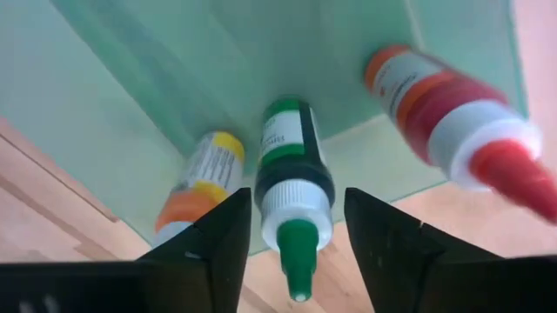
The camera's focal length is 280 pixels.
Operator: The green-capped dropper bottle @ (292, 188) stays where it is. Does the orange-and-yellow bottle @ (196, 188) need to be moved left or right to reach it?
Robot: right
Operator: Picture-wise, does getting the red-capped bottle @ (452, 122) to the orange-and-yellow bottle @ (196, 188) require moving it down or up?
Robot: down
Operator: In terms of the image's left and right, which way does the orange-and-yellow bottle @ (196, 188) go to reach the red-capped bottle @ (452, 122)?
Robot: right
Operator: is the red-capped bottle @ (452, 122) down or up from the green-capped dropper bottle @ (292, 188) in the photo? one word answer
Robot: up
Operator: Does the orange-and-yellow bottle @ (196, 188) lie farther from the camera than the red-capped bottle @ (452, 122), or closer to it?
Robot: farther
